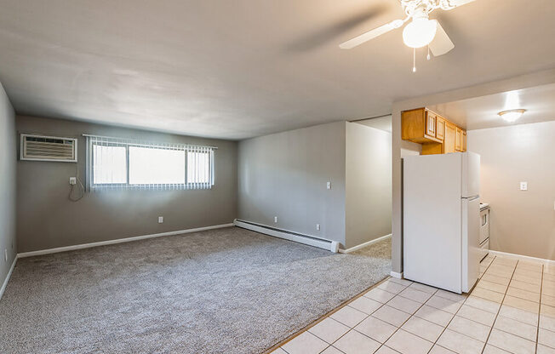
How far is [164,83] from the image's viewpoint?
9.00 feet

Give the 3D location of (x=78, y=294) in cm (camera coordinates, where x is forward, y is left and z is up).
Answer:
(282, 218, -128)

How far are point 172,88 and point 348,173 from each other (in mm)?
3019

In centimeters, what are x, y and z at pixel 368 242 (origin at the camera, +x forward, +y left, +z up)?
(483, -170, -122)

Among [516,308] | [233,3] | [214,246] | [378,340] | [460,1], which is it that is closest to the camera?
[460,1]

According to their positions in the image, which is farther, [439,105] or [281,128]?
[281,128]

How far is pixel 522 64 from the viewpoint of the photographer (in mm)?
2193

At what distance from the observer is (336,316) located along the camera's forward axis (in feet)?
7.79

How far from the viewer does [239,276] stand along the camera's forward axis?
336cm

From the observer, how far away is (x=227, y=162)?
6.65 metres

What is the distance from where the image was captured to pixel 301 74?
2.48 m

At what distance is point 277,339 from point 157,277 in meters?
2.00

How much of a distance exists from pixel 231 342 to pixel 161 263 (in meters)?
2.31

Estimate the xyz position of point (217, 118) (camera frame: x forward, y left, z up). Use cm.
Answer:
(429, 100, 97)

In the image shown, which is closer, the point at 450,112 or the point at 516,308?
the point at 516,308

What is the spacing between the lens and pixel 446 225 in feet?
9.55

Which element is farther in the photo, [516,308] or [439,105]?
[439,105]

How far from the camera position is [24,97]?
10.4ft

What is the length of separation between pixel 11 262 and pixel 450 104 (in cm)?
595

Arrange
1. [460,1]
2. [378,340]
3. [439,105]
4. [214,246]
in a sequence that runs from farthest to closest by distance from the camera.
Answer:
[214,246], [439,105], [378,340], [460,1]

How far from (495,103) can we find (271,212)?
4.23 meters

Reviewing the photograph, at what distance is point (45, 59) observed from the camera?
7.11 feet

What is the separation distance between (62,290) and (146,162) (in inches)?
115
